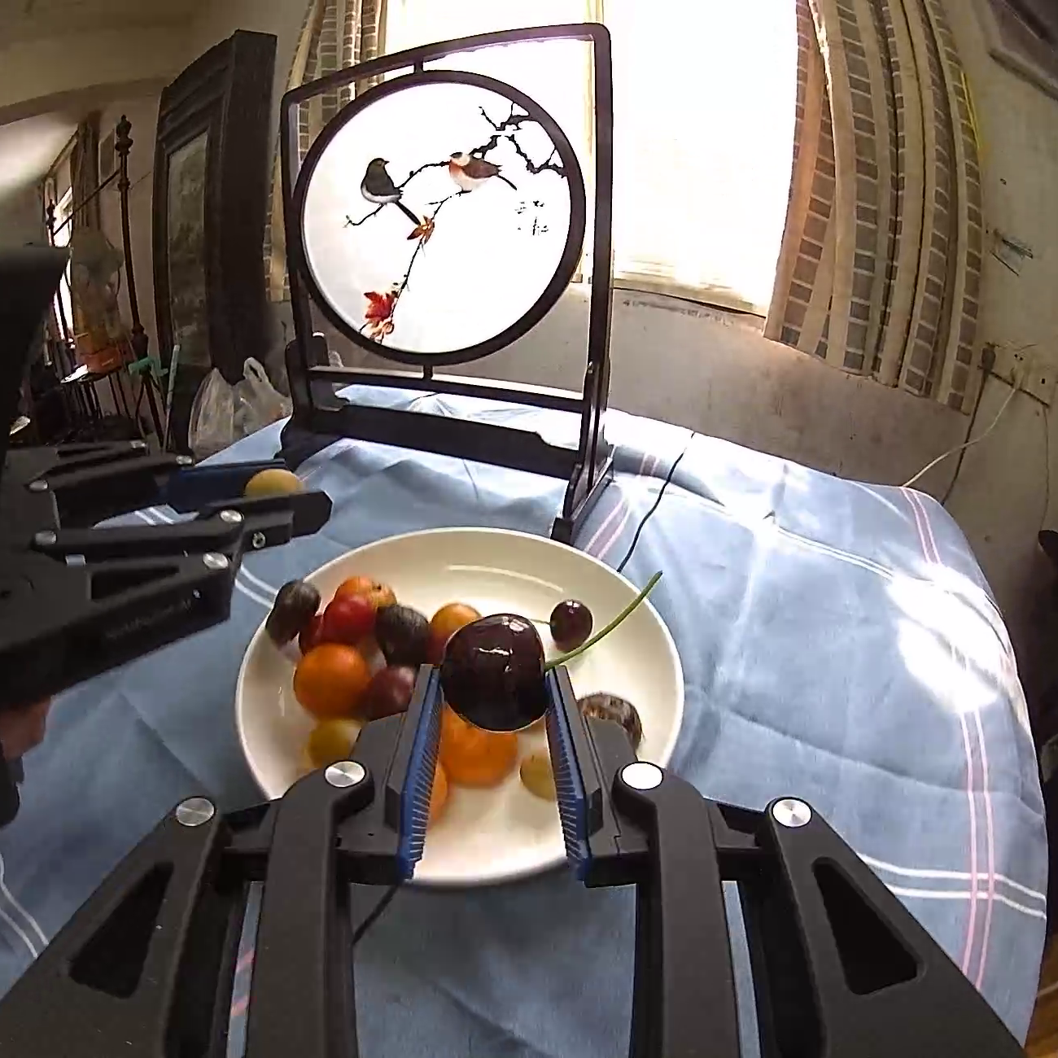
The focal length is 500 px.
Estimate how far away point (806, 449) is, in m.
0.921
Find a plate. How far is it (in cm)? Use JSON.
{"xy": [622, 595], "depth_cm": 32.2}
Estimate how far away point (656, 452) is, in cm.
54.7
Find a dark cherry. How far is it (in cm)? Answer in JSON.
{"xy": [496, 672], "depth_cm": 11.7}
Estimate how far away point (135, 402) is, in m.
2.192
